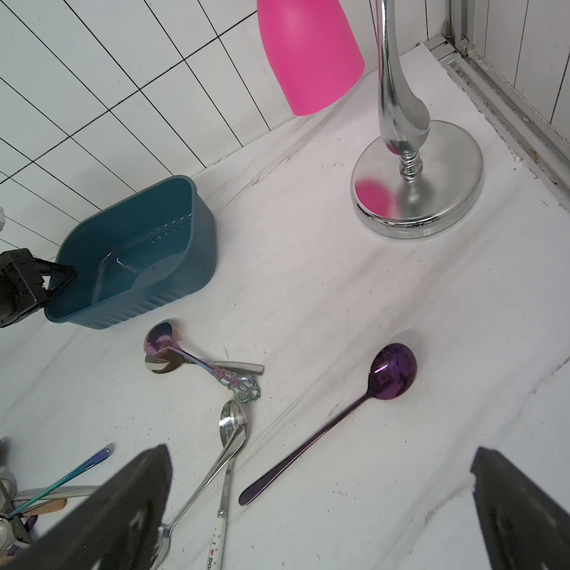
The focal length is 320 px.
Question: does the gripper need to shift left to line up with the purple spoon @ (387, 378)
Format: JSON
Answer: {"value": false}

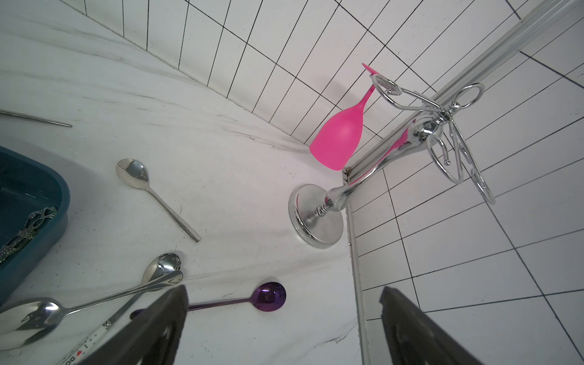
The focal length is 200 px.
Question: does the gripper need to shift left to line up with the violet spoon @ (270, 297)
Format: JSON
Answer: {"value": true}

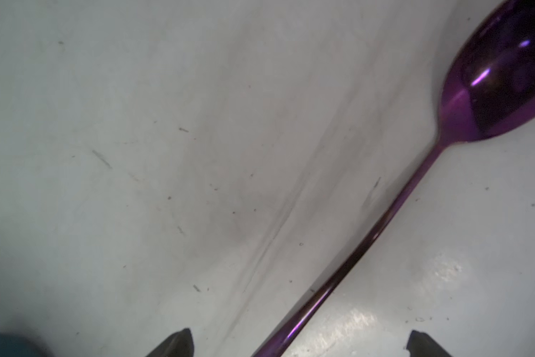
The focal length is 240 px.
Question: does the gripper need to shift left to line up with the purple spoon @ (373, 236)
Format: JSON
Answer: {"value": false}

